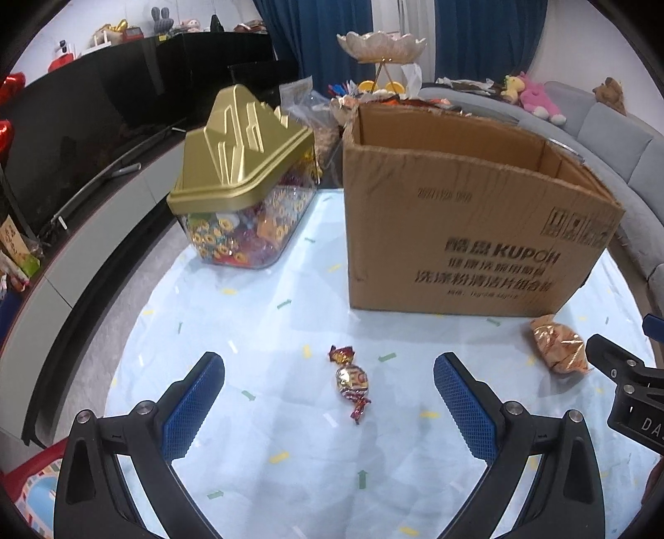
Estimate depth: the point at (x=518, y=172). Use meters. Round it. 0.10 meters.
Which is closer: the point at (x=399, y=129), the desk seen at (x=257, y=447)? It's the desk seen at (x=257, y=447).
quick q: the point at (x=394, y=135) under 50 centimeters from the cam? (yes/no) yes
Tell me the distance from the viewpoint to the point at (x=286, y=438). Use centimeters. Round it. 16 centimeters or so.
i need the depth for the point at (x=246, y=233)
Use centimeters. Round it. It's roughly 25 centimeters from the lens.
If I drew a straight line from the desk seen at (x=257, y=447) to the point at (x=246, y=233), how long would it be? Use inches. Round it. The distance is about 8 inches.
